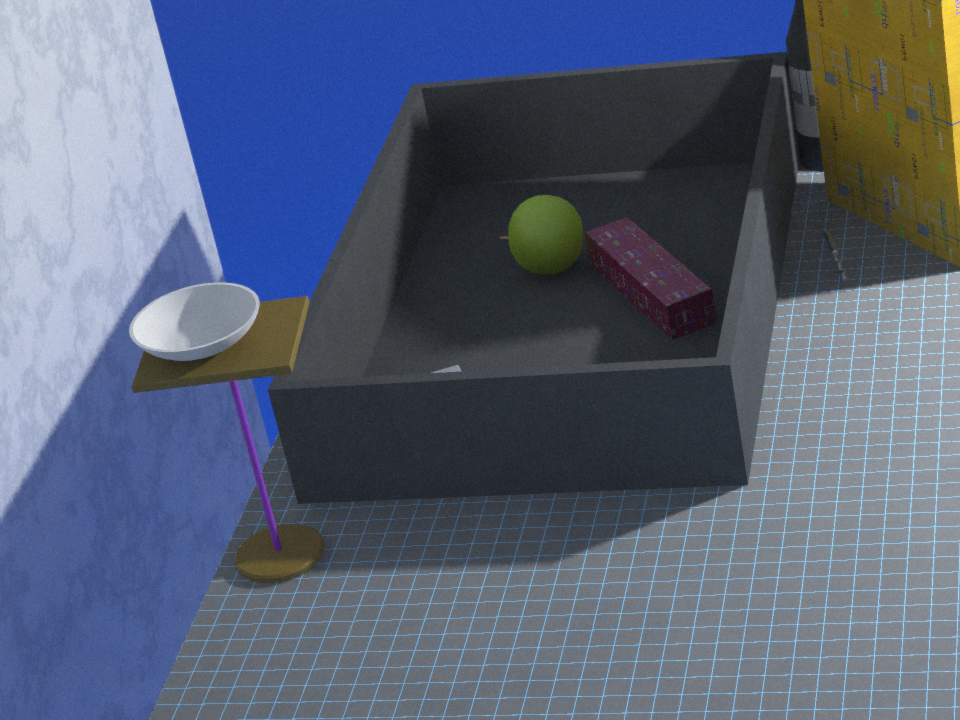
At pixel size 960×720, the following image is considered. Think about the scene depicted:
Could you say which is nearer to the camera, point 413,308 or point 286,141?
point 413,308

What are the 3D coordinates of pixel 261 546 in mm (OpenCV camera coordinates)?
(-188, 160, 2070)

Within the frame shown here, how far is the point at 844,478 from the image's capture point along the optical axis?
6.608ft

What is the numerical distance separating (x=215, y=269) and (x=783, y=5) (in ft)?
7.866

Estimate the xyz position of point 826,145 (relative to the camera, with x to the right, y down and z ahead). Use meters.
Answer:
(0.343, -0.213, 2.391)

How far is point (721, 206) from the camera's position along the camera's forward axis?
2456 mm

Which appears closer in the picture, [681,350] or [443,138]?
[681,350]

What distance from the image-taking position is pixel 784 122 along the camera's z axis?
241.1 cm

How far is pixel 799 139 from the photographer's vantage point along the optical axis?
2490 millimetres

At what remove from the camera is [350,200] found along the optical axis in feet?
14.946

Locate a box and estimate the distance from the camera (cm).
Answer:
[651,278], 227.8 cm

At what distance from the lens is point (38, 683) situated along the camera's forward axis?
2.323 meters

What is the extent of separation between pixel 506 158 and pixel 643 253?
30.9 cm

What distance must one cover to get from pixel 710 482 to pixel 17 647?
0.699 metres

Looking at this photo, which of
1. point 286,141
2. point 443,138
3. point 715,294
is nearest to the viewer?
point 715,294

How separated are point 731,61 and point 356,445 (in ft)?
2.140

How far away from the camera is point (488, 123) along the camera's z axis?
2560mm

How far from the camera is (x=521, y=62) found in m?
4.959
